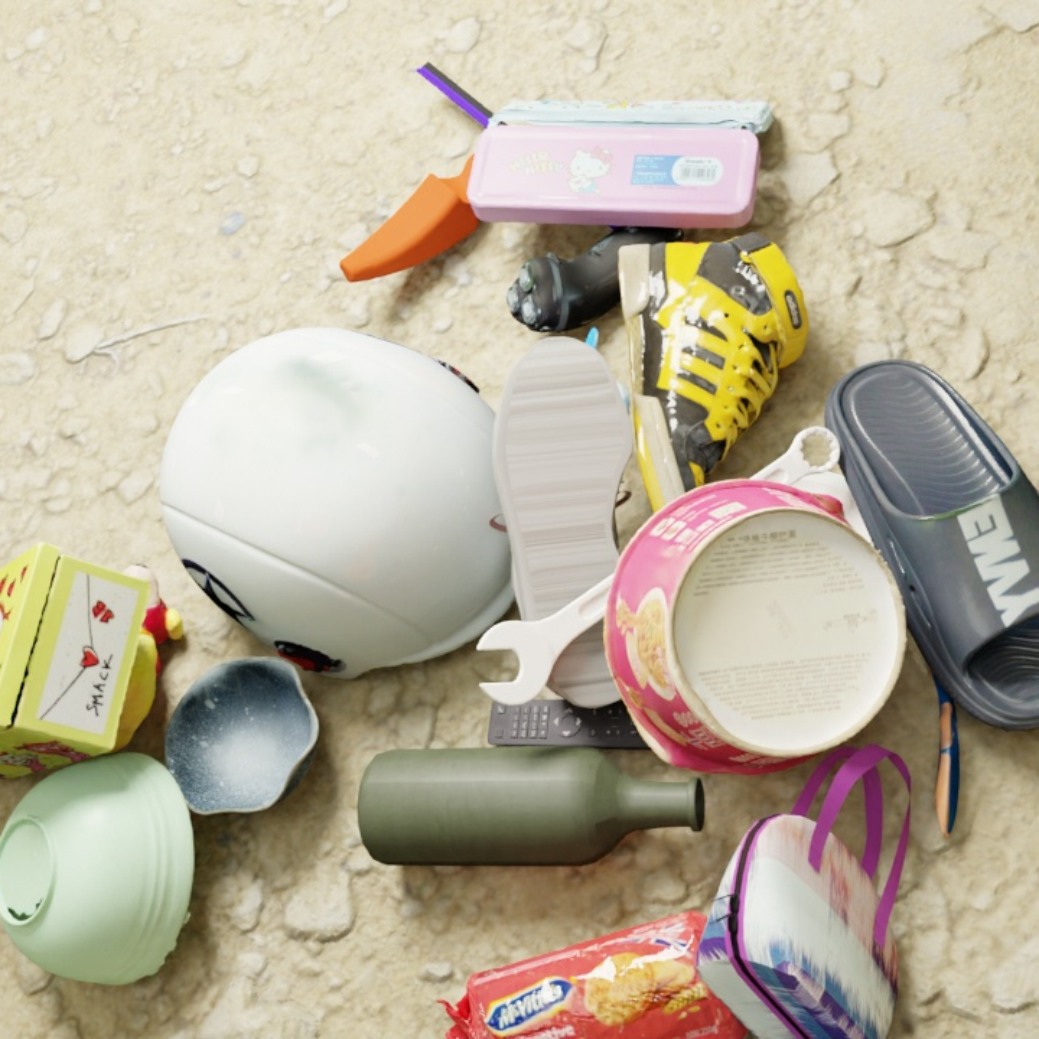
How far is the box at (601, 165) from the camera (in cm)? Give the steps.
Edges: (471, 163), (759, 163)
True size parallel to the image plane ≈ 21.5 cm
Size in pixels = 759 − 471 = 288 px
Focal length ≈ 1320 px
Distance = focal length × true size ÷ size in pixels = 1320 × 21.5 ÷ 288 = 98.5 cm
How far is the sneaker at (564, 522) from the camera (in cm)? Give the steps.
Edges: (562, 335), (541, 694)
True size parallel to the image plane ≈ 23.1 cm
Size in pixels = √((562 − 541)² + (694 − 335)²) = 360 px
Distance = focal length × true size ÷ size in pixels = 1320 × 23.1 ÷ 360 = 84.7 cm
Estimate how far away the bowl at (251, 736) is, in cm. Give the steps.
Edges: (242, 658), (242, 813)
True size parallel to the image plane ≈ 10.4 cm
Size in pixels = 813 − 658 = 155 px
Distance = focal length × true size ÷ size in pixels = 1320 × 10.4 ÷ 155 = 88.6 cm
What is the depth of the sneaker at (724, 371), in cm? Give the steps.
Edges: (658, 242), (658, 509)
True size parallel to the image plane ≈ 17.7 cm
Size in pixels = 509 − 242 = 267 px
Distance = focal length × true size ÷ size in pixels = 1320 × 17.7 ÷ 267 = 87.5 cm
